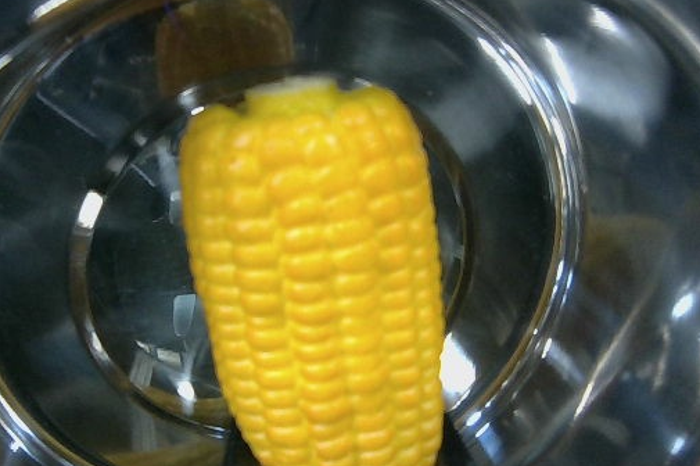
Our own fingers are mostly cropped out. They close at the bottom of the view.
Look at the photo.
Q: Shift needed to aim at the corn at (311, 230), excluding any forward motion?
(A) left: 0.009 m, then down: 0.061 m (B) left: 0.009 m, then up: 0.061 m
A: B
